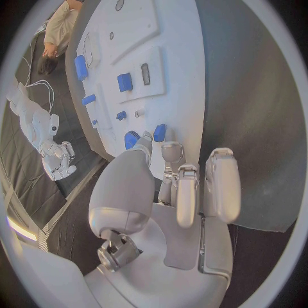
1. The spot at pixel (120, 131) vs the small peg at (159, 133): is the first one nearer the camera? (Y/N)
N.
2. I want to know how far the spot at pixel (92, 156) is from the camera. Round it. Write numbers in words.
One hundred seventeen centimetres.
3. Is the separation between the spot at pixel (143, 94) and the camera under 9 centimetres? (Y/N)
N.
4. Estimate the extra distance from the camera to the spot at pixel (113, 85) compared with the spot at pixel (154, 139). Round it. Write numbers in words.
Two centimetres.
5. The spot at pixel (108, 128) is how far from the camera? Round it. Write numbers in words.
Twenty-three centimetres.
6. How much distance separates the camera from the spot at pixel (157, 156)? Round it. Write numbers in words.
Nineteen centimetres.
